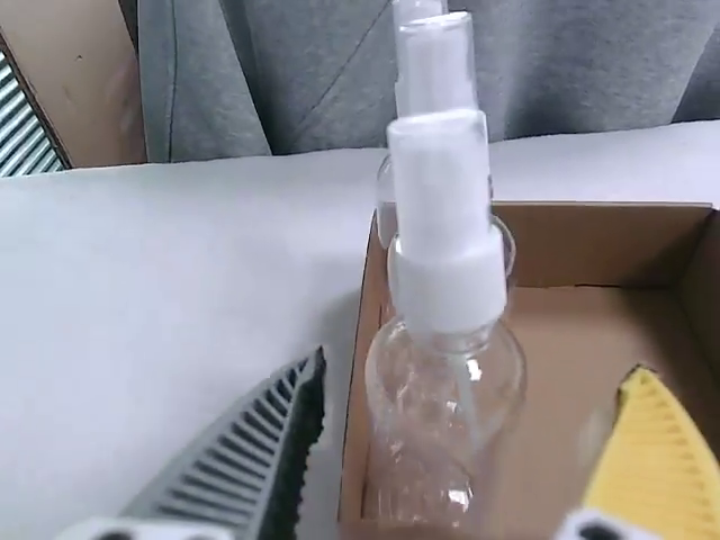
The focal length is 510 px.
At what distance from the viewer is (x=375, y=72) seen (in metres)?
0.383

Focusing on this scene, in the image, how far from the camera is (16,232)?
35.3 centimetres

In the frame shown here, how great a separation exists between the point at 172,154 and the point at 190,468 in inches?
15.63

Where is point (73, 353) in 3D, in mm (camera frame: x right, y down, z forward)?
(-149, 41, 265)

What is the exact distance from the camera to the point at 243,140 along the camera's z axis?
42.1 cm

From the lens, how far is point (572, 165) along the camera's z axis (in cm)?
36.7

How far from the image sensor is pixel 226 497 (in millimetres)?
84

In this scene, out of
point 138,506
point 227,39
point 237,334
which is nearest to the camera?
point 138,506

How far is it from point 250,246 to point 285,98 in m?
0.146

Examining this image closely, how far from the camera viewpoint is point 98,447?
222 mm

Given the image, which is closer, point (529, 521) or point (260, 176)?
point (529, 521)

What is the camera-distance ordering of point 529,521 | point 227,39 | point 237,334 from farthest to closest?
point 227,39 → point 237,334 → point 529,521

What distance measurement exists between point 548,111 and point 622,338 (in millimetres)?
226

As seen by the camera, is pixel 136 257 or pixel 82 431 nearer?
pixel 82 431

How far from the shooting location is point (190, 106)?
40.9cm

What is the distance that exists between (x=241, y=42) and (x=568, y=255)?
0.281m

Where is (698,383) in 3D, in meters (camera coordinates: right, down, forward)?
(0.152, 0.049, 0.230)

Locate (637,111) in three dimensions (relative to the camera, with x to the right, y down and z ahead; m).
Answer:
(0.221, -0.130, 0.409)

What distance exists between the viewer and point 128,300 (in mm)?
293

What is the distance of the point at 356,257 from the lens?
0.310 m

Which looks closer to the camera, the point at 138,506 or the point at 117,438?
the point at 138,506

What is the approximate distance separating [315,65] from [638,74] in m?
0.249

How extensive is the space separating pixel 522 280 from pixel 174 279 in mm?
203
